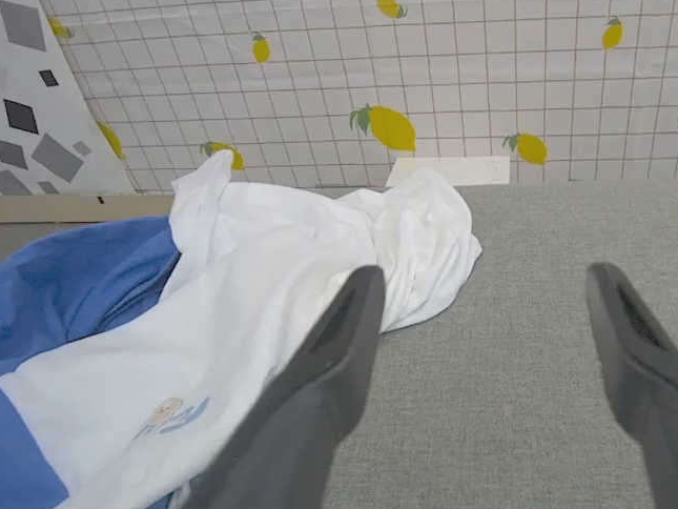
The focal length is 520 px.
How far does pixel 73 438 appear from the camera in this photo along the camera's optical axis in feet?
0.866

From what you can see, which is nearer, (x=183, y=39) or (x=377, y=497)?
(x=377, y=497)

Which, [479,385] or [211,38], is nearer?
[479,385]

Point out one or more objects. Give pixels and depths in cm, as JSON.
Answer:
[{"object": "garment", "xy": [235, 326], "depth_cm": 27.1}]

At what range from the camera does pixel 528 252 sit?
13.35 inches

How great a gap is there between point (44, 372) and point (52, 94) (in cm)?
94.9

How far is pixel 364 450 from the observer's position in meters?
0.249

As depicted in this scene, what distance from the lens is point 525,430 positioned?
233mm

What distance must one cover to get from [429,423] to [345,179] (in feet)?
2.627

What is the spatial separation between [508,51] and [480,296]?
619mm

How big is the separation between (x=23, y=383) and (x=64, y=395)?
0.88 inches

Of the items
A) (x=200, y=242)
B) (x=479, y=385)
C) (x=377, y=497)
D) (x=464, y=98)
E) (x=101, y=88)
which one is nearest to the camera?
(x=377, y=497)

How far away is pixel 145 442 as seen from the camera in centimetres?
23.7

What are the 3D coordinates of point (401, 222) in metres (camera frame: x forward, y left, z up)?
(0.351, -0.041, 0.022)

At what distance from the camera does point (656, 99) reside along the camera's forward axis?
754 millimetres

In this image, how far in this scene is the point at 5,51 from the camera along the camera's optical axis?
41.10 inches

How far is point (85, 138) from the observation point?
1.123 m

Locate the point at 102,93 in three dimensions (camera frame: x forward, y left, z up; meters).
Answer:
(1.051, 0.420, 0.295)
